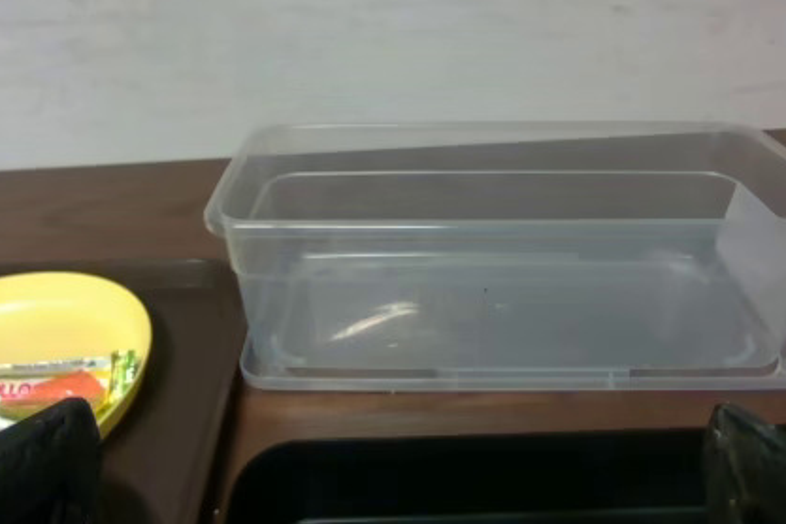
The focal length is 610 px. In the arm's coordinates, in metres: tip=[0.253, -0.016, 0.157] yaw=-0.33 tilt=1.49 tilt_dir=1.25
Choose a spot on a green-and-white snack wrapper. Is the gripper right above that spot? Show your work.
Green-and-white snack wrapper: at (4, 391)
Going straight down, the gripper lands: below the picture
Gap right in the picture ≈ -0.212 m
Gap up in the picture ≈ 0.167 m
Picture right, in the arm's axes = (cos(yaw), sin(yaw)) = (cos(-0.33), sin(-0.33)) = (0.946, -0.324)
Picture up, in the arm's axes = (-sin(yaw), cos(yaw)) = (0.324, 0.946)
Move = gap right * picture right + gap up * picture up = -0.212 * (0.946, -0.324) + 0.167 * (0.324, 0.946) = (-0.146, 0.227) m
Goal = tip + move = (0.253, -0.016) + (-0.146, 0.227) = (0.107, 0.211) m
Distance to move = sqrt((-0.146)^2 + 0.227^2) = 0.270 m
Lined up (within 0.02 m)? 0.270 >= 0.02, so no
